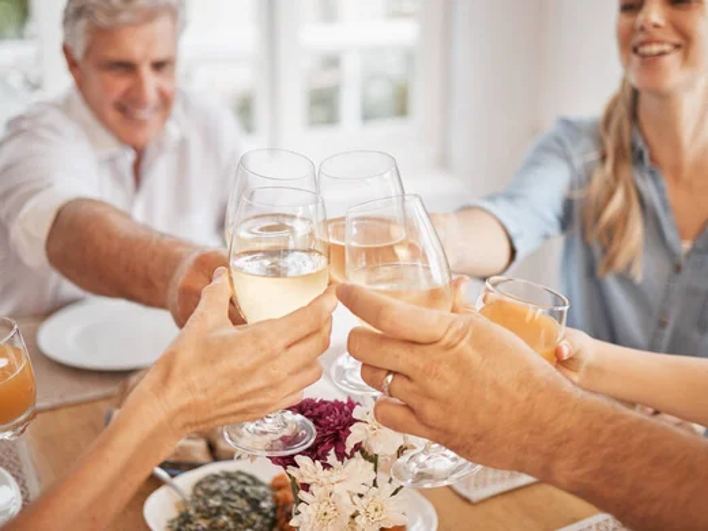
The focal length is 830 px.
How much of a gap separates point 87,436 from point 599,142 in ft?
4.62

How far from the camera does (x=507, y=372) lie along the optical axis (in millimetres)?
899

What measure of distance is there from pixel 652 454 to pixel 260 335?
1.52ft

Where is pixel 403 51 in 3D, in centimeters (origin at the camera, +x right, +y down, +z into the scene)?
(21, -92, 355)

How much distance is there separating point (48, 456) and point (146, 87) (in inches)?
45.2

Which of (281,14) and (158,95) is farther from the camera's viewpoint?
(281,14)

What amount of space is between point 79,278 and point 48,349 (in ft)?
0.67

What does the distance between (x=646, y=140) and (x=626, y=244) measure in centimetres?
28

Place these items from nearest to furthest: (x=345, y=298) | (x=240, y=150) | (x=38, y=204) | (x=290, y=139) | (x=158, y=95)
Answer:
(x=345, y=298), (x=38, y=204), (x=158, y=95), (x=240, y=150), (x=290, y=139)

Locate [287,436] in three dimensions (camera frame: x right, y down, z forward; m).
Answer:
(-0.08, 0.21, 1.00)

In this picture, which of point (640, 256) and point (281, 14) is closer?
point (640, 256)

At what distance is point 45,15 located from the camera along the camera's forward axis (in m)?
2.83

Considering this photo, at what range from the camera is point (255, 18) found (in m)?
3.24

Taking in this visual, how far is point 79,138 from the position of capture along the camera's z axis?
2201 millimetres

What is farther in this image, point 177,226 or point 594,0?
point 594,0

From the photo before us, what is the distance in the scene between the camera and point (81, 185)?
2.02 m

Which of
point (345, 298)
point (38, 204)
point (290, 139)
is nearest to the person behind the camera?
point (345, 298)

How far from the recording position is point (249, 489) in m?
1.15

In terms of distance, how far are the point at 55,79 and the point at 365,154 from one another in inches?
87.9

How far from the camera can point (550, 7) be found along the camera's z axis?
3.29 meters

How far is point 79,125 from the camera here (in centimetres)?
224

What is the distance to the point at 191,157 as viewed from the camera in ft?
8.25

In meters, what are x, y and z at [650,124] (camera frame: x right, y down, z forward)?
(0.72, -0.34, 2.01)
